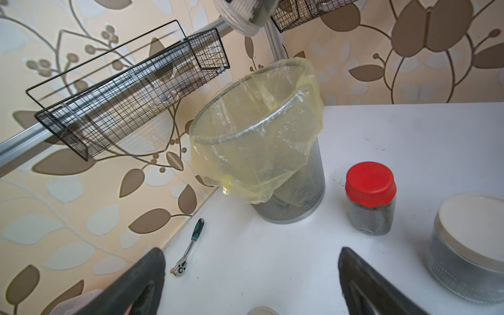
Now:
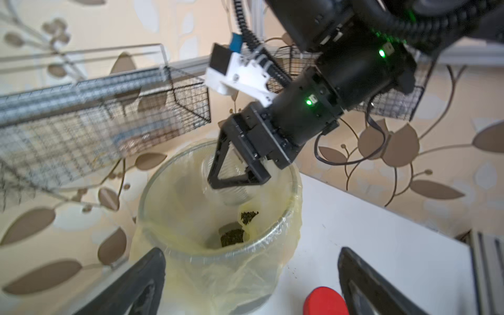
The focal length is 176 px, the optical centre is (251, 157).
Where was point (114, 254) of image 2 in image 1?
[190, 208]
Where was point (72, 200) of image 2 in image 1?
[151, 163]
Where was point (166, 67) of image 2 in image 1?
[185, 39]
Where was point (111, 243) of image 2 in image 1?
[185, 198]
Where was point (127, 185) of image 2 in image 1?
[184, 148]
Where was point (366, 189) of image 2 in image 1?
[417, 94]
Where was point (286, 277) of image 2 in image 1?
[334, 187]
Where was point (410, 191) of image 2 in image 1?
[475, 70]
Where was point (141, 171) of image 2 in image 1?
[191, 136]
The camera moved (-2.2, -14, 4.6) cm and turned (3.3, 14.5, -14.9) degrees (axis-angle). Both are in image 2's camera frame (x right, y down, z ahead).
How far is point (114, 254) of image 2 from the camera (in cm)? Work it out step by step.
Match in image 1: (190, 208)
Lens distortion: small, but non-square pixels can throw off triangulation
Depth ≈ 49.6 cm
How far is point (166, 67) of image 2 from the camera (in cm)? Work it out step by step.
Match in image 1: (185, 39)
Lens distortion: small, but non-square pixels can throw off triangulation
Depth ≈ 42.7 cm
